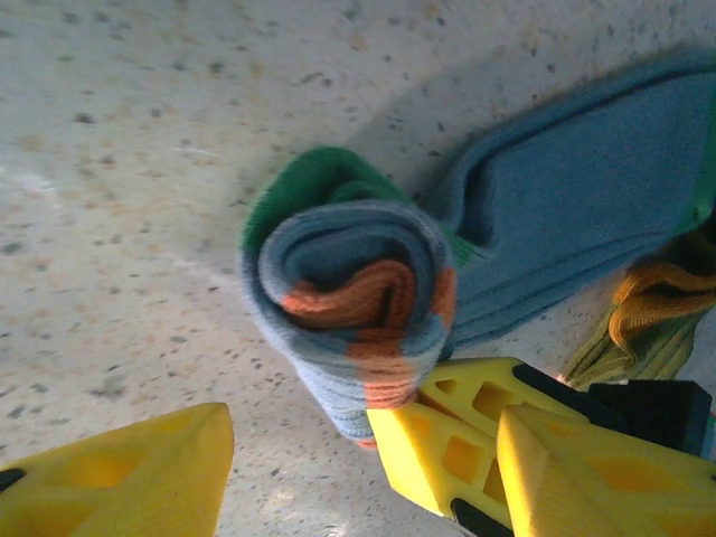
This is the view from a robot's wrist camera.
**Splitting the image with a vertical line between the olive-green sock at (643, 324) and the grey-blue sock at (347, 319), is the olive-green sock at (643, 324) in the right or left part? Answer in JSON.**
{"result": "right"}

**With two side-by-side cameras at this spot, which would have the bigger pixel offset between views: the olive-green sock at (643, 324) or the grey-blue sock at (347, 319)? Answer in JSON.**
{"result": "the grey-blue sock"}

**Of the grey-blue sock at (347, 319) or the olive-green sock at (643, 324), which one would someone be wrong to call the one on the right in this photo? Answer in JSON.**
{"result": "the grey-blue sock"}

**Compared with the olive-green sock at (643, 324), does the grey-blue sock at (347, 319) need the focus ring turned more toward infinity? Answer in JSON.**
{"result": "no"}

